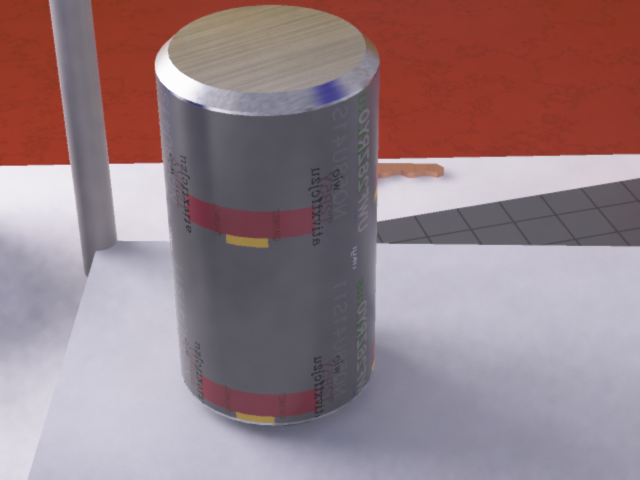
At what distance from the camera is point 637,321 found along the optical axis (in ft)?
1.595

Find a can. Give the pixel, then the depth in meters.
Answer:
(272, 209), 0.390 meters

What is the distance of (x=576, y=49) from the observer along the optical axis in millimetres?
2250

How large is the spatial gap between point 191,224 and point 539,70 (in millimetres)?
1846

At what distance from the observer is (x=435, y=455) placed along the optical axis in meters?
0.430

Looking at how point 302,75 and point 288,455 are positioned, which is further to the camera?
point 288,455

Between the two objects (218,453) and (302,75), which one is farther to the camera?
(218,453)

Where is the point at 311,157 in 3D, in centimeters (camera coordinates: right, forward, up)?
(-0.2, 38.3, 2.3)

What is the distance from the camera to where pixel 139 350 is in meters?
0.475

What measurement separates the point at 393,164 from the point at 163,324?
0.157 meters

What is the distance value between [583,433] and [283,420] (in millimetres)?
97

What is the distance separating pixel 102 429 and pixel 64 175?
0.188 m

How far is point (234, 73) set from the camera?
383mm

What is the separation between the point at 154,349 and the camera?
475 millimetres

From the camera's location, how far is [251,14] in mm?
415

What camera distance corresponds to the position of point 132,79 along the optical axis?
217.4 centimetres

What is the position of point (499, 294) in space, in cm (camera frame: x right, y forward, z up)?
(6.6, 50.0, -2.0)

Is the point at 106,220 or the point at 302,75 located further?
the point at 106,220
